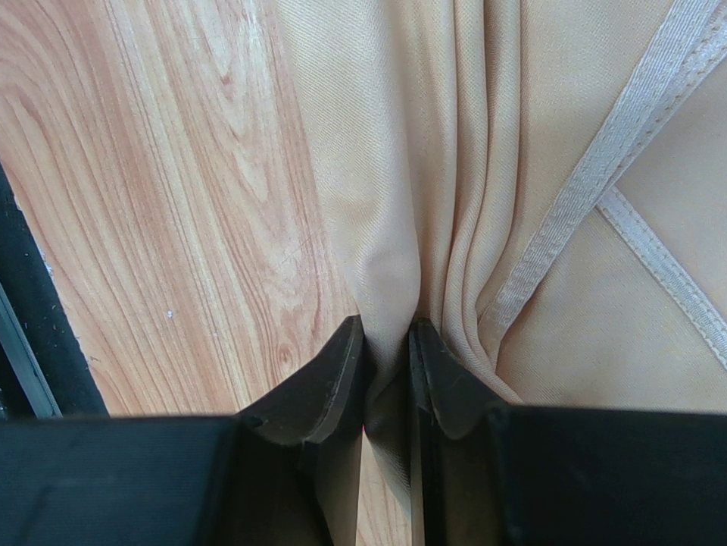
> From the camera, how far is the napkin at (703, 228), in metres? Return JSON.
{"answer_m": 0.133}
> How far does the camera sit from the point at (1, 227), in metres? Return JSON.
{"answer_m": 0.176}
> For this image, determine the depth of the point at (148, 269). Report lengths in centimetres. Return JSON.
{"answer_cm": 16.4}
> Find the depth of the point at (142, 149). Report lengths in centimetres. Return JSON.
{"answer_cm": 15.1}
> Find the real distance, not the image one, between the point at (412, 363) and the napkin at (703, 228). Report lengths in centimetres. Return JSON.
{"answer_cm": 9.6}
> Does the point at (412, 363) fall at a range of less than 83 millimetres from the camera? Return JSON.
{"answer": false}
